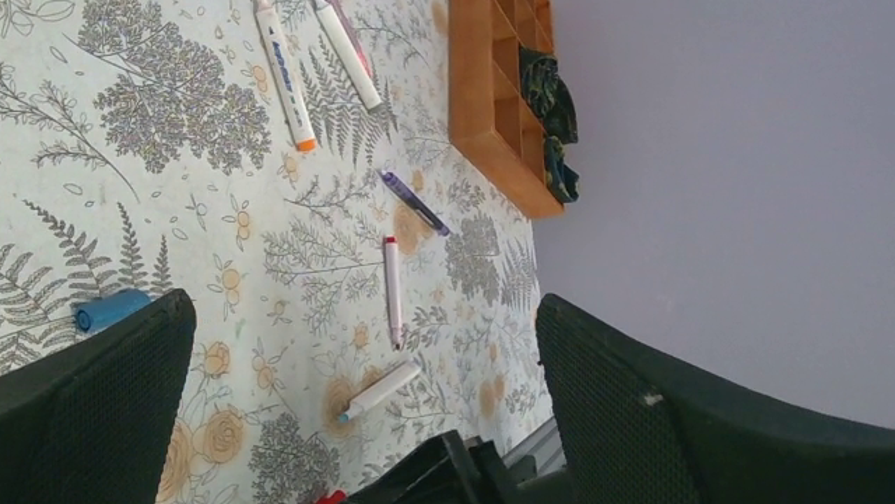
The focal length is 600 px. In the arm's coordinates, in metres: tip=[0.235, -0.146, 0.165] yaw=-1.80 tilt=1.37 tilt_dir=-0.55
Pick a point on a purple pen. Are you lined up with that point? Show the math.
Purple pen: at (392, 179)
Spot straight below the gripper: (21, 344)
Error right in the picture: about 0.267 m
Error up in the picture: about 0.162 m
Picture right, in the arm's axes = (cos(yaw), sin(yaw)) = (cos(-1.80), sin(-1.80)) = (-0.227, -0.974)
Picture up, in the arm's axes = (-sin(yaw), cos(yaw)) = (0.974, -0.227)
Move = error right * picture right + error up * picture up = 0.267 * (-0.227, -0.974) + 0.162 * (0.974, -0.227) = (0.097, -0.297) m
Goal = tip + move = (0.235, -0.146) + (0.097, -0.297) = (0.332, -0.443) m
Length of the move = sqrt(0.097^2 + (-0.297)^2) = 0.312 m
Lined up (within 0.02 m)? 0.312 >= 0.02, so no
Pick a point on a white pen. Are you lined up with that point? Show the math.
White pen: at (263, 10)
Spot straight below the gripper: (21, 344)
Error right in the picture: about 0.104 m
Error up in the picture: about 0.218 m
Picture right, in the arm's axes = (cos(yaw), sin(yaw)) = (cos(-1.80), sin(-1.80)) = (-0.227, -0.974)
Picture up, in the arm's axes = (-sin(yaw), cos(yaw)) = (0.974, -0.227)
Move = error right * picture right + error up * picture up = 0.104 * (-0.227, -0.974) + 0.218 * (0.974, -0.227) = (0.189, -0.151) m
Goal = tip + move = (0.235, -0.146) + (0.189, -0.151) = (0.424, -0.297) m
Length of the move = sqrt(0.189^2 + (-0.151)^2) = 0.242 m
Lined up (within 0.02 m)? 0.242 >= 0.02, so no
